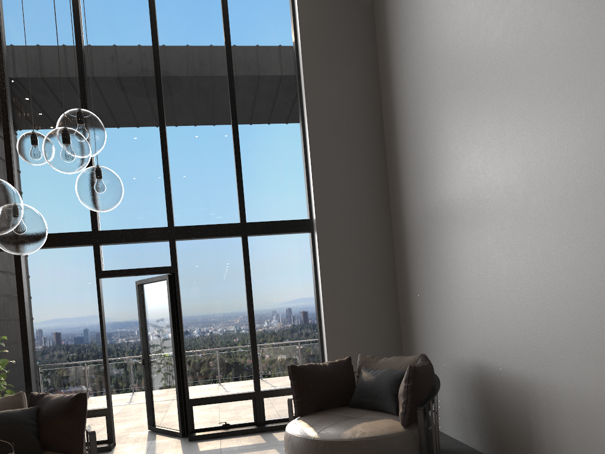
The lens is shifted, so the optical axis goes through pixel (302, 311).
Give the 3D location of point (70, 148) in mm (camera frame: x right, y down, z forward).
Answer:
(-939, -656, 2089)

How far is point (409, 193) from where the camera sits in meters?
5.76

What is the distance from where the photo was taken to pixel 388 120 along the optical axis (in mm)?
6219

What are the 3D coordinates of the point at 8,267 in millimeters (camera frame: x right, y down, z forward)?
(-3361, -500, 5913)

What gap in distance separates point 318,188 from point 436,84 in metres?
1.86

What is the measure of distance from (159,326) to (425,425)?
11.9 ft

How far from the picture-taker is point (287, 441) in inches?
177

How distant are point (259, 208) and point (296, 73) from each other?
5.78 ft

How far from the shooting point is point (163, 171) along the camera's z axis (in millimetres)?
6109

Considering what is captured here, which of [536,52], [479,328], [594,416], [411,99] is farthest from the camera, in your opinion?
[411,99]

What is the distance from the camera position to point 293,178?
6474mm

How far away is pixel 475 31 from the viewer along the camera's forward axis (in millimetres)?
4151

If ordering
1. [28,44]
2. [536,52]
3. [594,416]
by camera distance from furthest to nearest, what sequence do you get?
[28,44]
[536,52]
[594,416]

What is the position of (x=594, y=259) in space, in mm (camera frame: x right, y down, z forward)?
(1736, -309, 3073)

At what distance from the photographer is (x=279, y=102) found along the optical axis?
21.2 ft

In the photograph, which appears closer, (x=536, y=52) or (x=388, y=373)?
(x=536, y=52)

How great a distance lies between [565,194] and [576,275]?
0.52 m

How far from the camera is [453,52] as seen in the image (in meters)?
4.53

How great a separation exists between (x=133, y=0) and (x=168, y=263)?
3160mm

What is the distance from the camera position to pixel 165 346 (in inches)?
253

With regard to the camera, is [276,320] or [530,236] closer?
[530,236]

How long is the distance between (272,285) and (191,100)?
96.3 inches

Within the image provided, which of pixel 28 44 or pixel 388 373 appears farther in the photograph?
pixel 28 44
